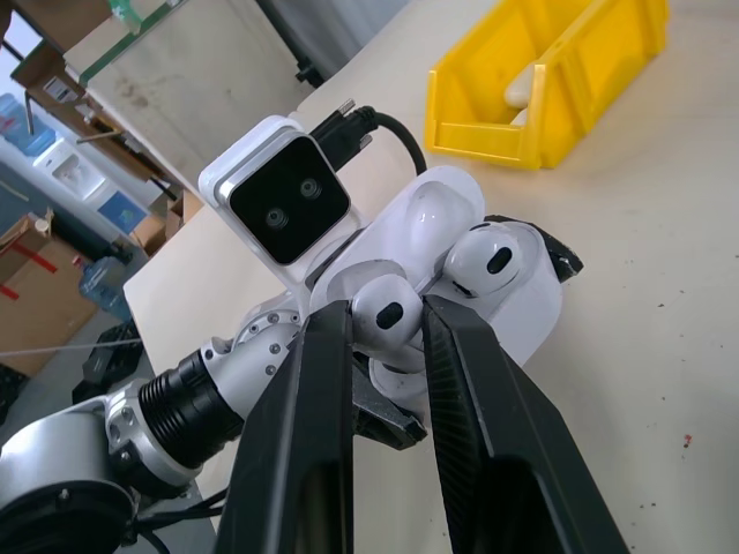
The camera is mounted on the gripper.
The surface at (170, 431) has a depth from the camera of 23.2 cm.
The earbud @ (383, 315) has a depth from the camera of 9.9 cm.
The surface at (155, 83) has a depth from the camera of 95.7 cm.
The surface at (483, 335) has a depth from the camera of 7.7 cm.
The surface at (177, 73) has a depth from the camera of 97.3 cm.
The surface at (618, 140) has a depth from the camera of 30.3 cm.
